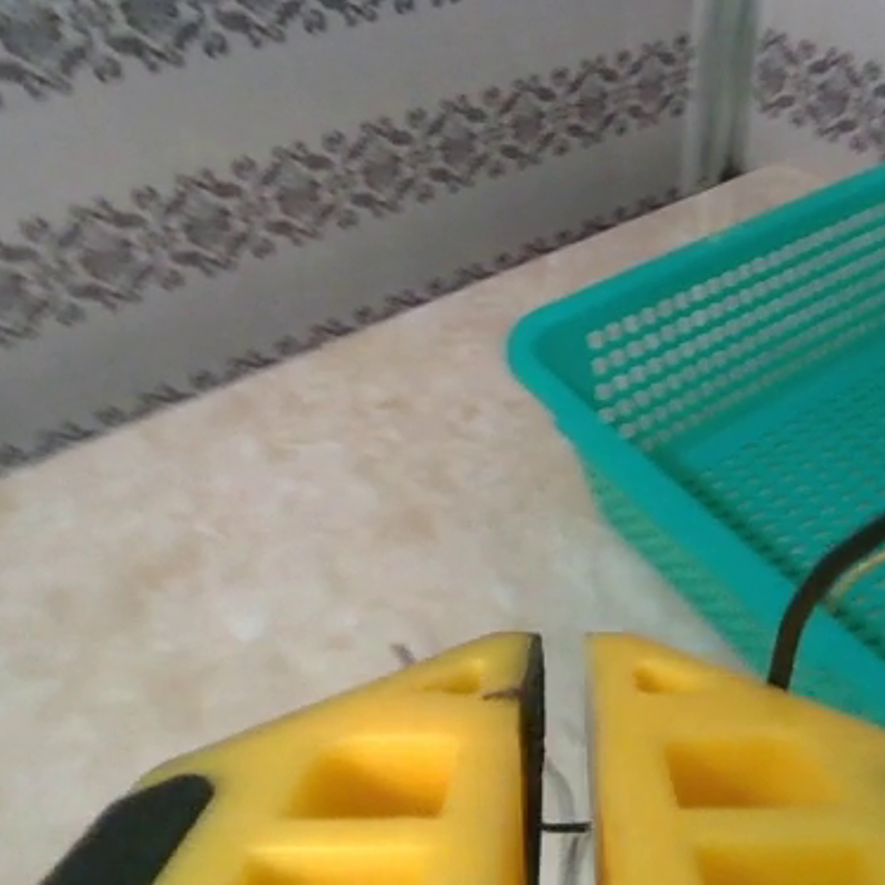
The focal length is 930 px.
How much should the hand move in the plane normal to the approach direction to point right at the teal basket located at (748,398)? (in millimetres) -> 105 millimetres to the right and 181 millimetres down
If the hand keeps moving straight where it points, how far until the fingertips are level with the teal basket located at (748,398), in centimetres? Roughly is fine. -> 37 centimetres
